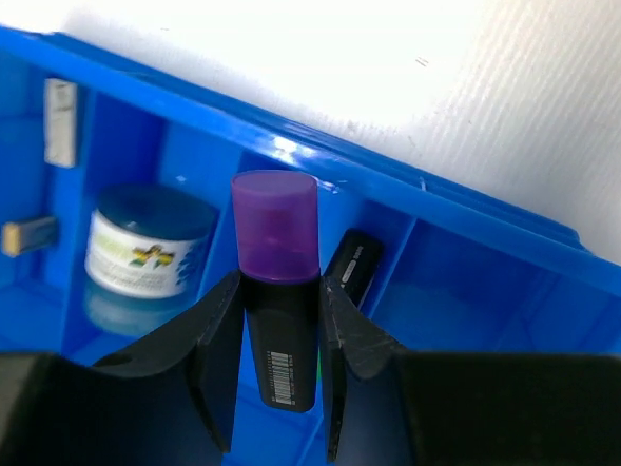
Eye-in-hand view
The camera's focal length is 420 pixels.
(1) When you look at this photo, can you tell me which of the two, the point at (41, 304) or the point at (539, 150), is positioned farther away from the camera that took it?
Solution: the point at (41, 304)
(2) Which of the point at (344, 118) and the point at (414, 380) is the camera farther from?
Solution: the point at (344, 118)
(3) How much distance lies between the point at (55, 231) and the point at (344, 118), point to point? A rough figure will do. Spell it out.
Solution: nine inches
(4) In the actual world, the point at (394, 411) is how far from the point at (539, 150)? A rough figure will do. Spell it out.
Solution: nine inches
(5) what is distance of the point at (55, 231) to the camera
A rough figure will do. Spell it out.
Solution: twelve inches
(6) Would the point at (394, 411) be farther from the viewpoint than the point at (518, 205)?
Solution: no
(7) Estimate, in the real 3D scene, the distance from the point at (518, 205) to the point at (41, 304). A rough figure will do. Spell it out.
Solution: thirteen inches
